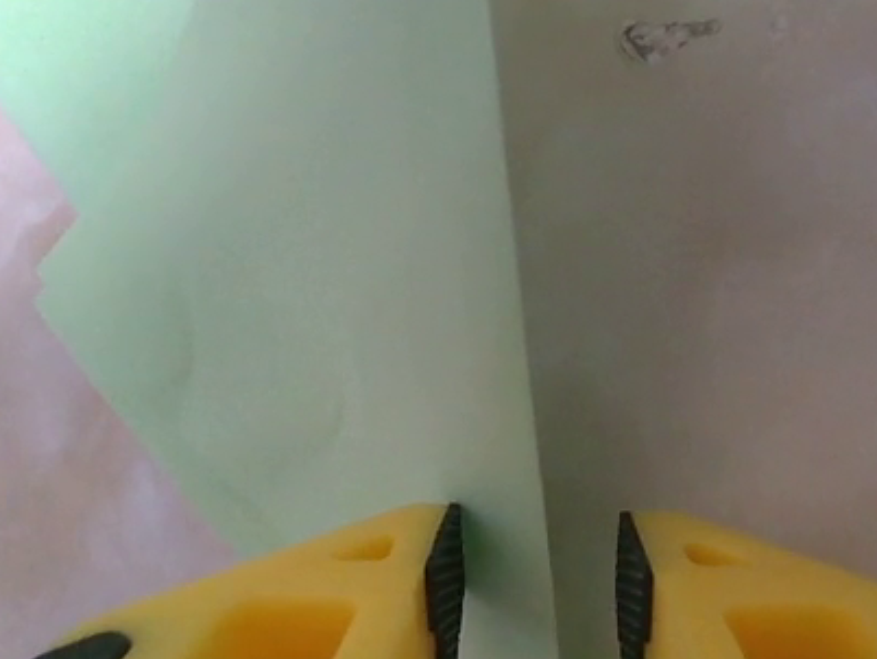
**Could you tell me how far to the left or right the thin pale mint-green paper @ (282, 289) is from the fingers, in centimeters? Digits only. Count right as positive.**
-4

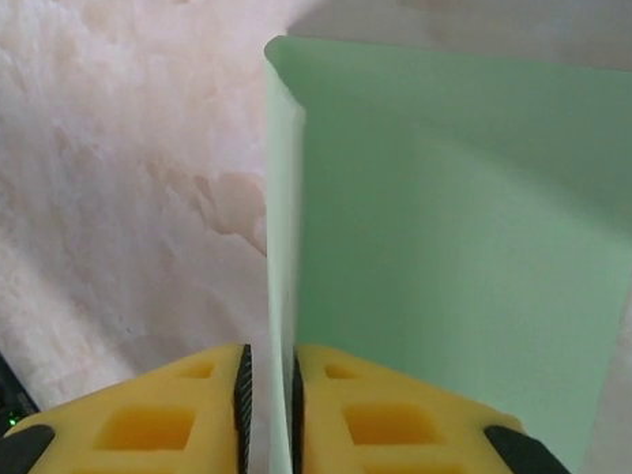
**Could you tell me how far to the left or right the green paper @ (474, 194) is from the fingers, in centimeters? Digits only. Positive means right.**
5

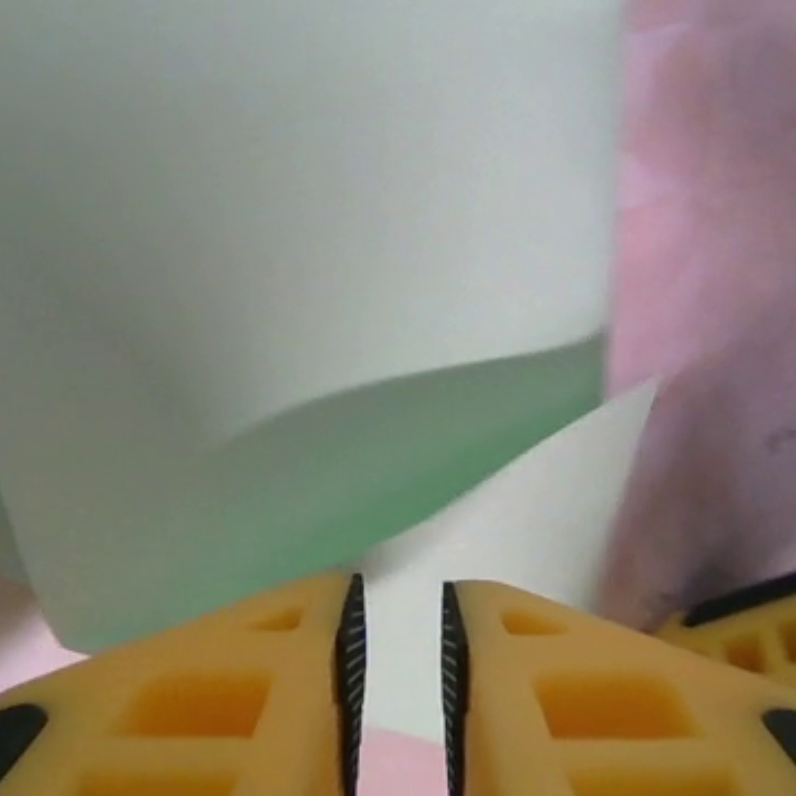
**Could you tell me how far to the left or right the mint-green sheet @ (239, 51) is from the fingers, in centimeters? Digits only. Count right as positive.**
-2

